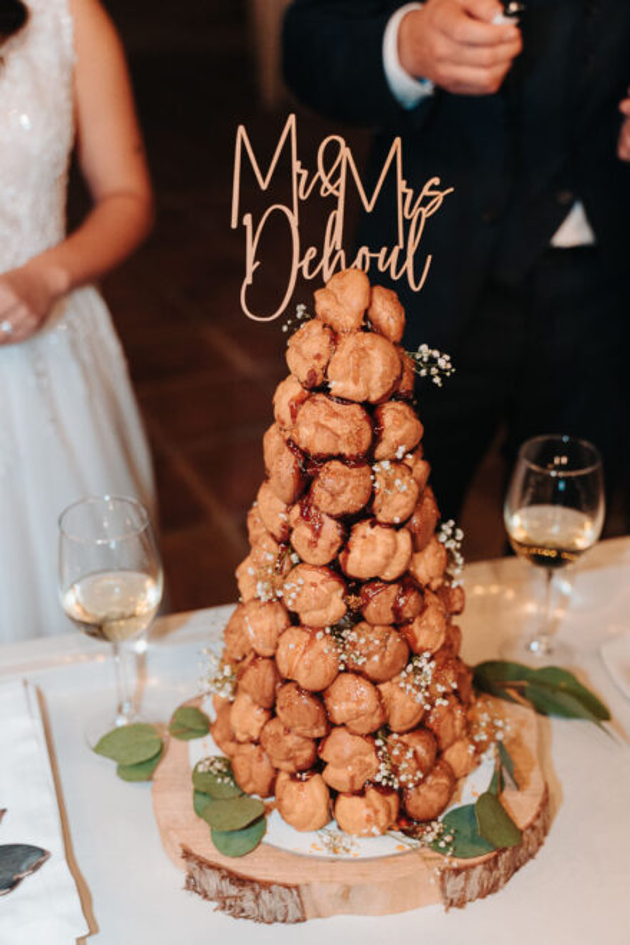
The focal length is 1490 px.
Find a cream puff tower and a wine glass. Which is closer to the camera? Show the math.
Cream puff tower: at (345, 592), depth ≈ 118.4 cm
Wine glass: at (110, 582), depth ≈ 136.3 cm
Depths: 118.4 < 136.3
Answer: cream puff tower
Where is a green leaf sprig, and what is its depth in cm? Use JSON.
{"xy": [541, 690], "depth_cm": 139.6}
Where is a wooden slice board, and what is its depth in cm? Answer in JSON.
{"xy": [348, 876], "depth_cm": 118.6}
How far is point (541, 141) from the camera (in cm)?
188.8
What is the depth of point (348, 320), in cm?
115.3
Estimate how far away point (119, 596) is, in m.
1.362
